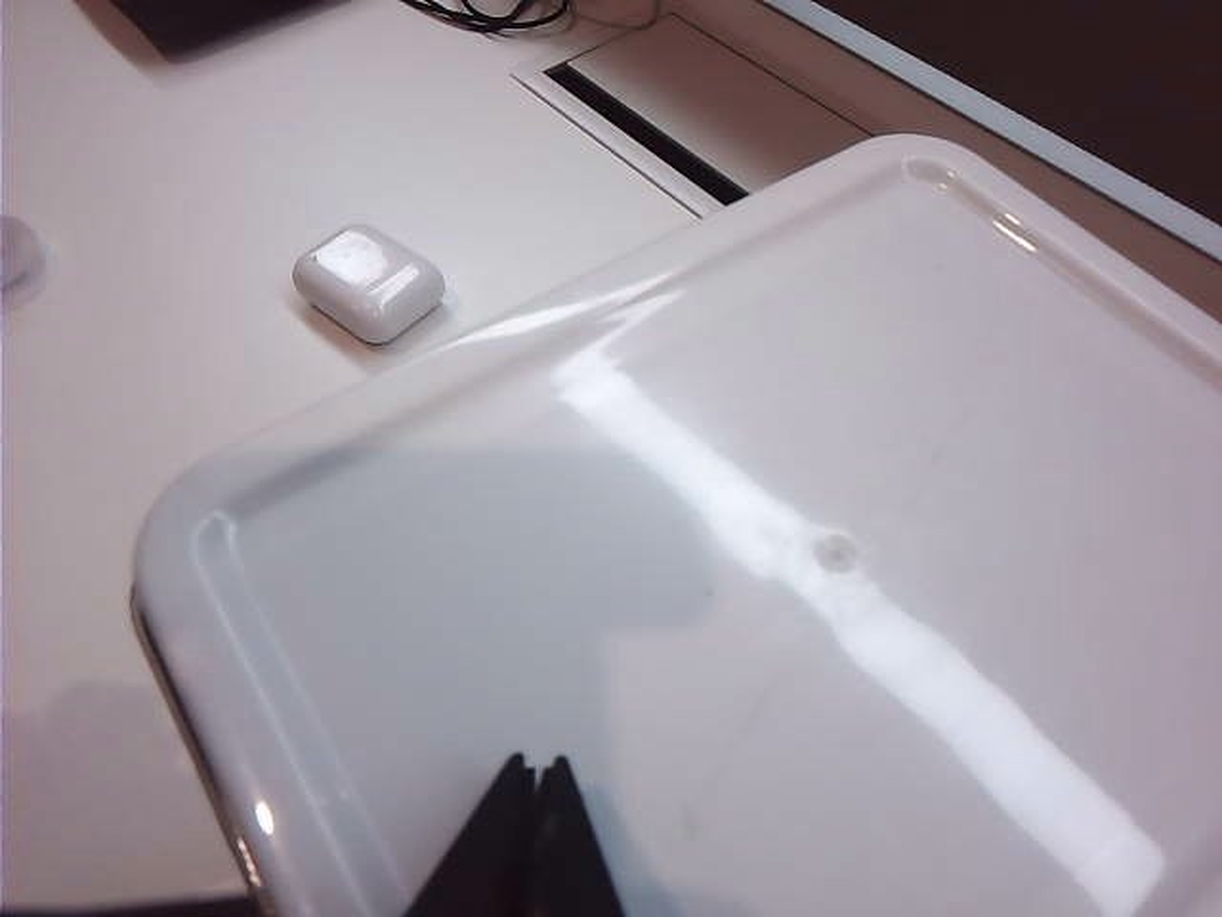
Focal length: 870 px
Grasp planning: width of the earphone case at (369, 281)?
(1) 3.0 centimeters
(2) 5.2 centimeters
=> 2
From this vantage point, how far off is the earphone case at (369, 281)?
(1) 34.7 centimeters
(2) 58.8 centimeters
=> 1
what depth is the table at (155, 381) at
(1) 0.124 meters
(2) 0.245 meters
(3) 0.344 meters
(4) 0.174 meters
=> 3
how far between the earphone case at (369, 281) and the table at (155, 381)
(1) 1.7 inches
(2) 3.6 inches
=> 2
